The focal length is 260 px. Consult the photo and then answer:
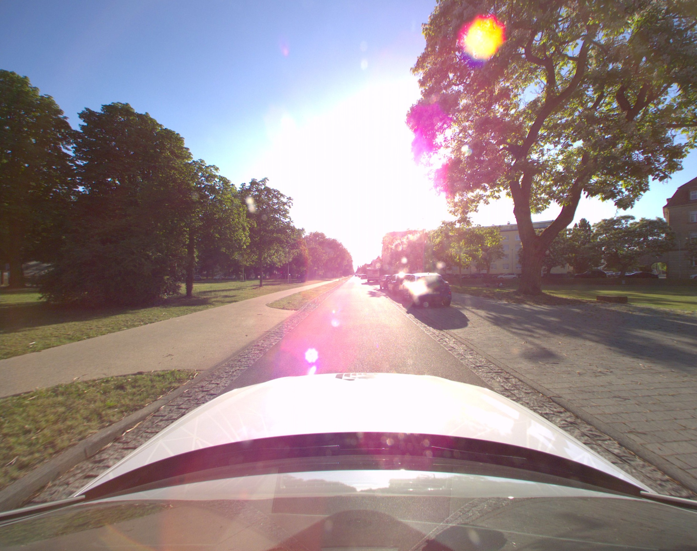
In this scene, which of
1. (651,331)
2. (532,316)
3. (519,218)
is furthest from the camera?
(519,218)

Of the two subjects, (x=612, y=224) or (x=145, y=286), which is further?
(x=612, y=224)

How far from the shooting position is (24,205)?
2074 centimetres

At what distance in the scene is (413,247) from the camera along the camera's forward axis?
3133 centimetres

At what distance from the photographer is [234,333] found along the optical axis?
690cm

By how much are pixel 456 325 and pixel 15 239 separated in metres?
36.1

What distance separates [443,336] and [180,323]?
24.7ft

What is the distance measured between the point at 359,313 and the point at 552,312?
6548 millimetres

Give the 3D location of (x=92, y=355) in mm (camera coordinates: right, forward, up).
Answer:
(-4793, 4798, -1486)

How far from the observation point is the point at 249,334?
6.96 meters

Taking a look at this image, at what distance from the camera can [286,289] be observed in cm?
2410

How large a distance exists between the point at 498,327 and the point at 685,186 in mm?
76289

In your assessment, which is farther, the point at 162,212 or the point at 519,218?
the point at 519,218

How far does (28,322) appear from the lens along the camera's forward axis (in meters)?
6.84

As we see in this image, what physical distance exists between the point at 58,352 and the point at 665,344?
37.6 feet

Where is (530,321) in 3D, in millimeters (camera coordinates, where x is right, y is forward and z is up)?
(5149, 7583, -1365)

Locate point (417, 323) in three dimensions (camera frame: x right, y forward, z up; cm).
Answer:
(198, 811, -153)

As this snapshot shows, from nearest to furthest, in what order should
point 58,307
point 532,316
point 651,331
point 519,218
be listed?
1. point 651,331
2. point 532,316
3. point 58,307
4. point 519,218

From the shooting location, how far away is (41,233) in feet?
85.4

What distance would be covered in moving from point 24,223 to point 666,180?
38.8 metres

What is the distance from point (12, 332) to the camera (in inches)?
228

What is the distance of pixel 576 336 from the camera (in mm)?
5759

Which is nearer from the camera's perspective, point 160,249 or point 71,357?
point 71,357
